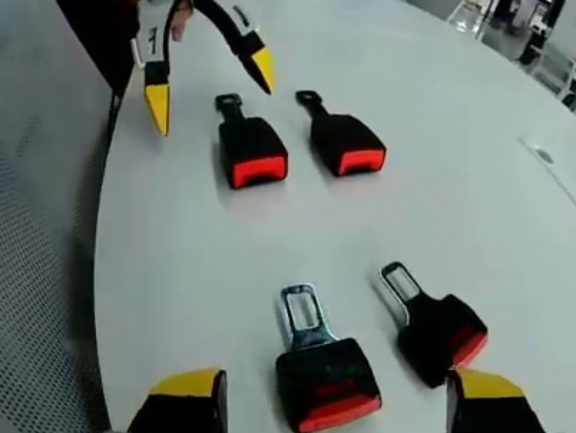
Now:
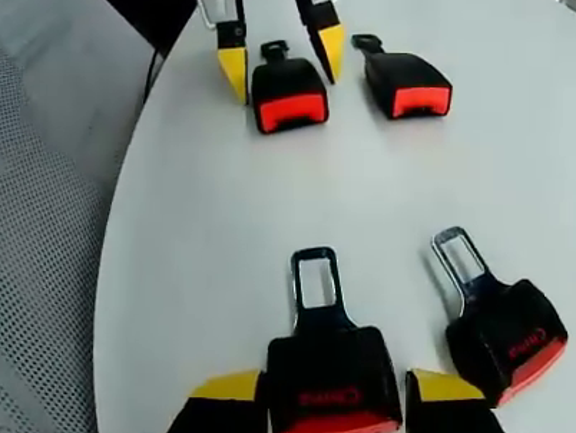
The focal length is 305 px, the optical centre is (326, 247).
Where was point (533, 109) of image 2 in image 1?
[451, 154]
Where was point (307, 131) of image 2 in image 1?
[270, 186]
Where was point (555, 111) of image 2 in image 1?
[470, 152]
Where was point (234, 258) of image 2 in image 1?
[225, 297]
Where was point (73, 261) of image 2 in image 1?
[63, 306]
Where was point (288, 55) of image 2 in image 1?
[244, 111]
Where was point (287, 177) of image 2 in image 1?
[258, 226]
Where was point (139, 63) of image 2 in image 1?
[100, 104]
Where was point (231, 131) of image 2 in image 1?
[201, 183]
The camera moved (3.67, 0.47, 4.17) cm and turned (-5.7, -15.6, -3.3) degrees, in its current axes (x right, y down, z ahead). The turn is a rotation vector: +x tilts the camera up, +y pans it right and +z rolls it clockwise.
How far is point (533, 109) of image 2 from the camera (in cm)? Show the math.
In image 1: (451, 154)
Lens distortion: too large to triangulate
Estimated depth ≈ 22.5 cm
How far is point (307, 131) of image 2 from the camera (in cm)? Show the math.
In image 1: (270, 186)
Lens distortion: too large to triangulate
Estimated depth ≈ 20.5 cm
